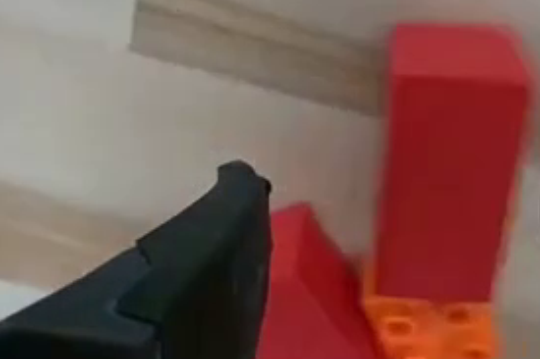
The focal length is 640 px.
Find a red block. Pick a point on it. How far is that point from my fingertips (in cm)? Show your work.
Where the fingertips would meet: pixel (408, 198), depth ≈ 10.9 cm
Red block: pixel (462, 79), depth ≈ 12.9 cm
Ahead = object depth − fingertip depth = 12.9 − 10.9 = 2.0 cm
Right of the fingertips ≈ 1.3 cm
Down from the fingertips ≈ -2.0 cm
Total distance = √(ahead² + right² + down²) = √(2.0² + 1.3² + (-2.0)²) = 3.1 cm
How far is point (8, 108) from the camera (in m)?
0.173
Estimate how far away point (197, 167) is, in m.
0.178
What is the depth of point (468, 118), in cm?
13.3
